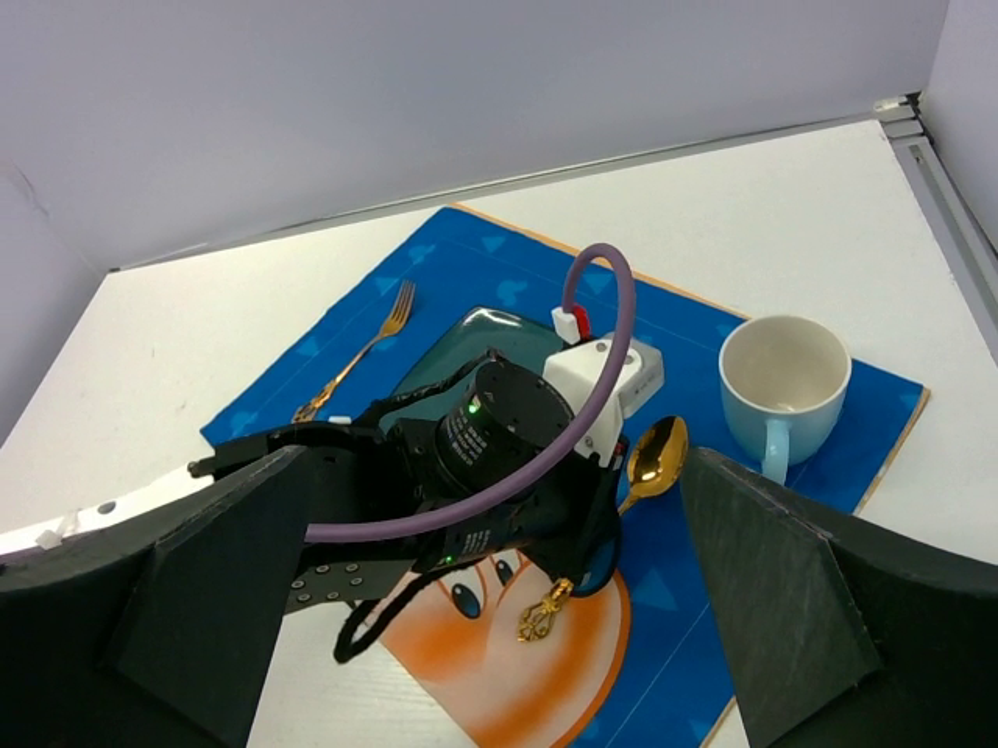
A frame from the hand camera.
Could you estimate how far the placemat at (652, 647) is from the camera?

I'd say 0.421 m.

Could you estimate how far the mug is from the camera?

I'd say 0.454 m.

Could you estimate how far the spoon at (657, 460) is from the camera?

I'd say 0.449 m.

